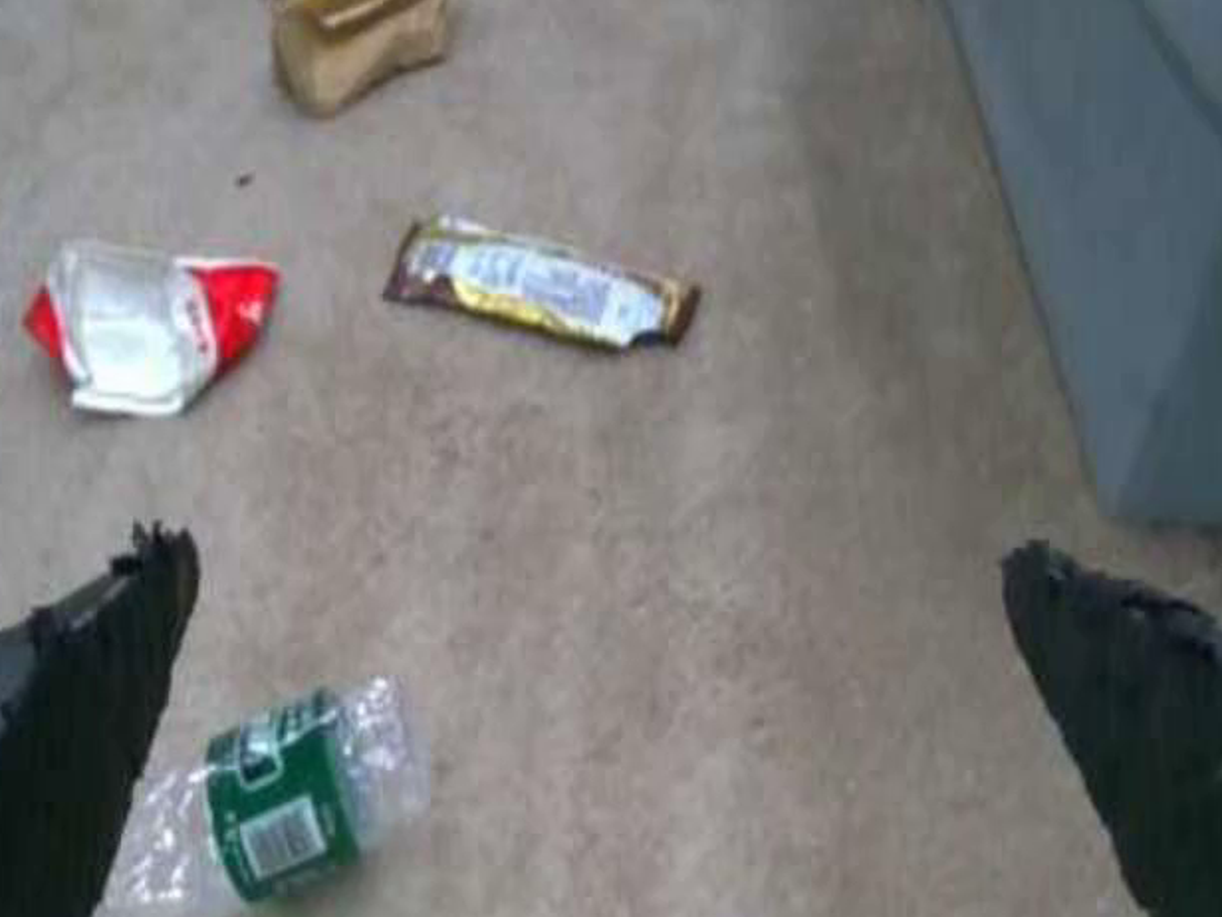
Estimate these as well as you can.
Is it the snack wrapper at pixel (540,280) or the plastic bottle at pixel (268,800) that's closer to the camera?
plastic bottle
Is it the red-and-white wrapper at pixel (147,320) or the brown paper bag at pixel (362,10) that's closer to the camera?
red-and-white wrapper
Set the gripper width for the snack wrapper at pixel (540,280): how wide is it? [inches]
2.4
